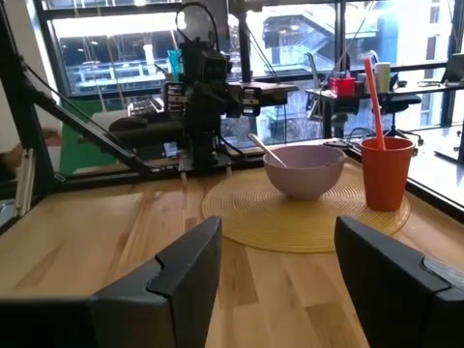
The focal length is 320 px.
[request] From this photo, how wide is the bowl?
[reply] Best guess: 12.6cm.
[request] Give the true size of the cup at (x=386, y=163) along its longest axis.
[reply] It's 12.6cm long.
[request] What's the depth to the cup at (x=386, y=163)?
[reply] Its depth is about 47.4cm.
[request] Give the depth of the bowl relative to the camera.
[reply] It's about 51.4cm away.
